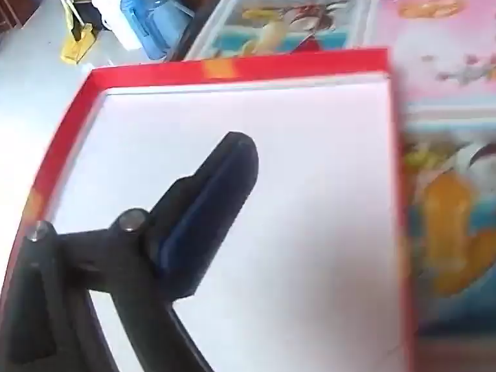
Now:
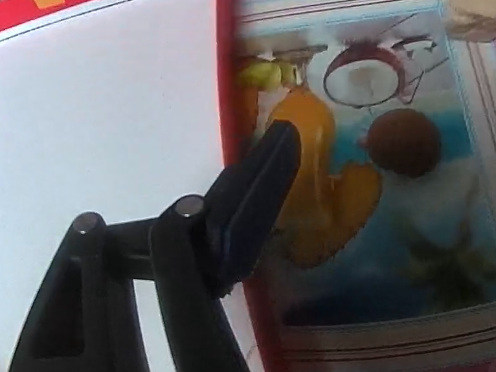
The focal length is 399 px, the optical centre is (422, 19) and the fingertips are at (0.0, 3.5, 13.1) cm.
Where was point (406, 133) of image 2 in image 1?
out of view
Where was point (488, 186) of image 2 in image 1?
out of view
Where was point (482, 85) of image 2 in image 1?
out of view
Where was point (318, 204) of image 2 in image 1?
[457, 254]
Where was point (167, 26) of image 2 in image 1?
[343, 115]
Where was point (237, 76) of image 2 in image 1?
[402, 160]
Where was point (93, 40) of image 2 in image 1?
[268, 115]
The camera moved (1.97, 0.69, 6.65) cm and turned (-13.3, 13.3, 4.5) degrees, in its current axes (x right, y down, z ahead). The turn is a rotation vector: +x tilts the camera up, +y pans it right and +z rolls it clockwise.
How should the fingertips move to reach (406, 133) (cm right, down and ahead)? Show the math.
Same point in image 1: out of view, so can't triangulate
Estimated depth ≈ 14.4 cm
Right of the camera = (x - centre x) * depth / focal length = (406 - 422) * 14.4 / 399 = -0.6 cm
Down from the camera = (y - centre y) * depth / focal length = (133 - 19) * 14.4 / 399 = 4.1 cm
Offset = (right, down, depth) - fingertips = (-0.6, 4.1, 14.4) - (0.0, 3.5, 13.1) = (-0.6, 0.6, 1.3) cm
Between the fingers? maybe
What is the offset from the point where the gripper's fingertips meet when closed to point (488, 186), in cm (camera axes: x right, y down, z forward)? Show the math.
Same point in image 1: out of view, so can't triangulate
Estimated depth ≈ 13.4 cm
Right of the camera ≈ 2.4 cm
Down from the camera ≈ 6.0 cm
Offset = (right, down, depth) - fingertips = (2.4, 6.0, 13.4) - (0.0, 3.5, 13.1) = (2.4, 2.5, 0.3) cm
Between the fingers? no
